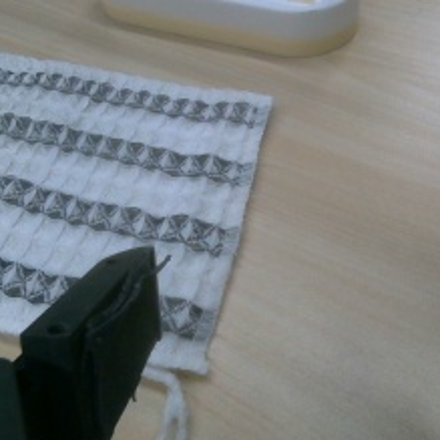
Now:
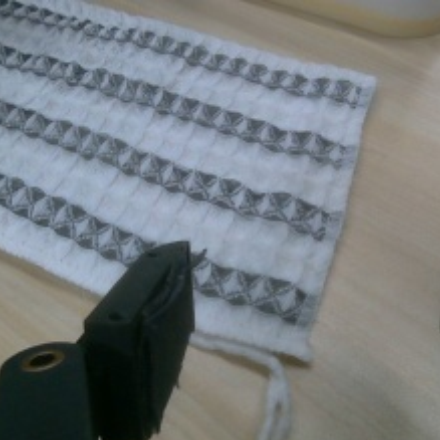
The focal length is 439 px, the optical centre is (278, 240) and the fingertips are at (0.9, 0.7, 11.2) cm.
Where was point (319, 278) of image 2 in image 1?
[216, 293]
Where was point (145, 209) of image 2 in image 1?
[49, 244]
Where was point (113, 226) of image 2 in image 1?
[17, 263]
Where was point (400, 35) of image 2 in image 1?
[299, 54]
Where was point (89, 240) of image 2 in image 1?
out of view
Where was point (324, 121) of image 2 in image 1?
[222, 142]
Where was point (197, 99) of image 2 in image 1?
[101, 134]
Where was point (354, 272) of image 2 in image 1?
[254, 284]
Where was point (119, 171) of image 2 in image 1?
[23, 210]
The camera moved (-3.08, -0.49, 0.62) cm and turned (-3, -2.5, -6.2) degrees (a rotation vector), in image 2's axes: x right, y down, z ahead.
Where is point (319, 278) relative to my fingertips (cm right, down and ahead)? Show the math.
In image 1: (216, 293)
Lens distortion: small
With the camera's turn undone = (216, 293) rotated by (3, 2.5, 6.2) degrees = (232, 264)
Disparity in x = 232 - 319 = -87 px
Pixels from centre = 232 - 278 = -46 px
Depth = (focal length × move right - pixels from centre × move ahead) / disparity = (439 × (-3.08) - (-46) × 0.62) / (-87) = (-1352.12 - (-28.52)) / (-87) = -1323.6 / (-87) = 15.2 cm
Right of the camera = (x - centre x) × depth / focal length = (319 - 278) × 15.2 / 439 = 1.4 cm
Down from the camera = (y - centre y) × depth / focal length = (278 - 240) × 15.2 / 439 = 1.3 cm
From the fingertips = (right, down, depth) - fingertips = (1.4, 1.3, 15.2) - (0.9, 0.7, 11.2) = (0.5, 0.6, 4.0) cm
Between the fingers? no
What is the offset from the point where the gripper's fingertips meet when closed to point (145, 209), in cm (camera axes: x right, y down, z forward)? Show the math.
In image 1: (49, 244)
Lens distortion: small
With the camera's turn undone = (49, 244) rotated by (3, 2.5, 6.2) degrees = (74, 198)
Disparity in x = 74 - 145 = -71 px
Pixels from centre = 74 - 278 = -204 px
Depth = (focal length × move right - pixels from centre × move ahead) / disparity = (439 × (-3.08) - (-204) × 0.62) / (-71) = (-1352.12 - (-126.48)) / (-71) = -1225.64 / (-71) = 17.3 cm
Right of the camera = (x - centre x) × depth / focal length = (145 - 278) × 17.3 / 439 = -5.2 cm
Down from the camera = (y - centre y) × depth / focal length = (209 - 240) × 17.3 / 439 = -1.2 cm
From the fingertips = (right, down, depth) - fingertips = (-5.2, -1.2, 17.3) - (0.9, 0.7, 11.2) = (-6.1, -1.9, 6.1) cm
Between the fingers? no
